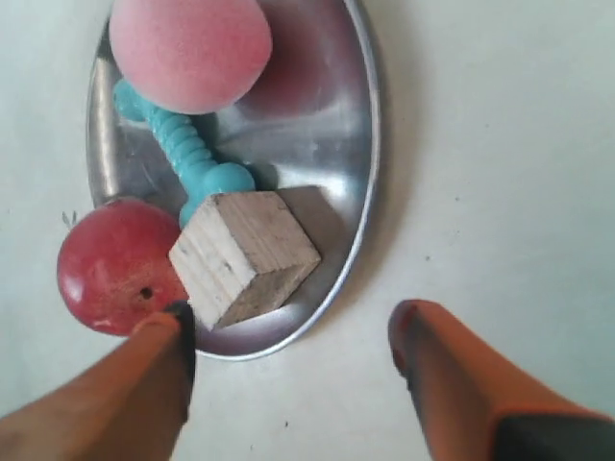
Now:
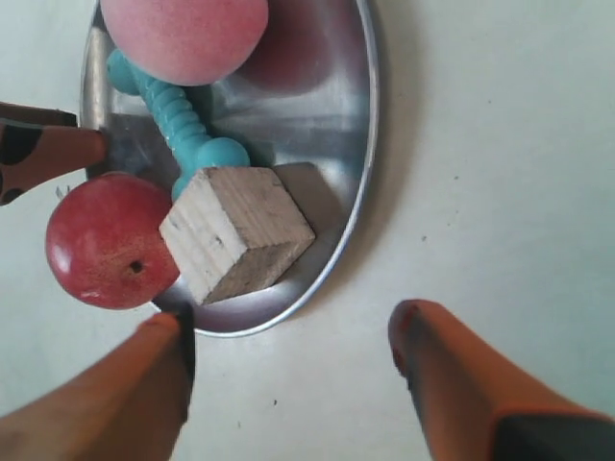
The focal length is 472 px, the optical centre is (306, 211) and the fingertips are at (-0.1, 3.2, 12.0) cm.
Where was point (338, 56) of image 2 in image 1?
[340, 83]
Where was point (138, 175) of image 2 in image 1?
[145, 199]
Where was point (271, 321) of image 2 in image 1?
[280, 343]
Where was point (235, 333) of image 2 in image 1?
[246, 356]
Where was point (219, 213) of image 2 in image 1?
[227, 239]
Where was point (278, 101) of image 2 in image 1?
[281, 124]
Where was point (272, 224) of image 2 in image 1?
[279, 248]
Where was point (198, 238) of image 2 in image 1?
[207, 264]
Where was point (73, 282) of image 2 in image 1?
[85, 311]
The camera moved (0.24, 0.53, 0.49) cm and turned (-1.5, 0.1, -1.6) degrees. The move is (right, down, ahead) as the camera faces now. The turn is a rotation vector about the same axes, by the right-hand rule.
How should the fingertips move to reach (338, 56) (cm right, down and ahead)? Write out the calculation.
Match in image 1: (340, 83)
Lens distortion: small, but there's too little parallax to triangulate reliably
Depth by eye: about 23.2 cm
Right of the camera = (x - centre x) * depth / focal length = (338 - 306) * 23.2 / 472 = 1.6 cm
Down from the camera = (y - centre y) * depth / focal length = (56 - 211) * 23.2 / 472 = -7.6 cm
Offset = (right, down, depth) - fingertips = (1.6, -7.6, 23.2) - (-0.1, 3.2, 12.0) = (1.7, -10.8, 11.2) cm
Between the fingers? no
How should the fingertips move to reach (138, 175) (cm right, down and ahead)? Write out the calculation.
Match in image 1: (145, 199)
Lens distortion: small
Corrected for the turn = (145, 199) rotated by (1.5, -0.1, 1.6) degrees = (144, 182)
Shift in y = 182 - 175 = 7 px, too small to triangulate
Depth by eye: about 34.8 cm
Right of the camera: about -12.2 cm
Down from the camera: about -2.7 cm
Offset = (right, down, depth) - fingertips = (-12.2, -2.7, 34.8) - (-0.1, 3.2, 12.0) = (-12.1, -5.9, 22.8) cm
Between the fingers? no
